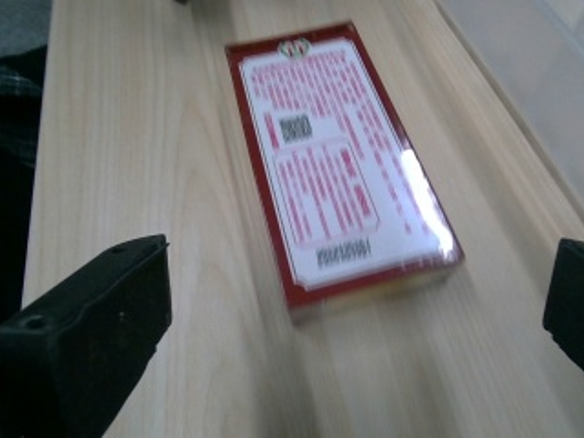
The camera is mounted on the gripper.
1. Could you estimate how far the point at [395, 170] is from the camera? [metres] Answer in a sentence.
Relative to the camera, the point at [395, 170] sits at a depth of 0.134 metres.
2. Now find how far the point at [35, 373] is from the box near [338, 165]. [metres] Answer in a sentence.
The actual distance between the box near [338, 165] and the point at [35, 373] is close to 0.104 metres.
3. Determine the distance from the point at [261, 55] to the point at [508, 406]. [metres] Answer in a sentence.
From the point at [261, 55] to the point at [508, 406] it is 0.159 metres.
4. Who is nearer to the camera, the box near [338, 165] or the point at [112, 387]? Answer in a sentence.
Comparing the box near [338, 165] with the point at [112, 387], the nearer to the camera is the point at [112, 387].
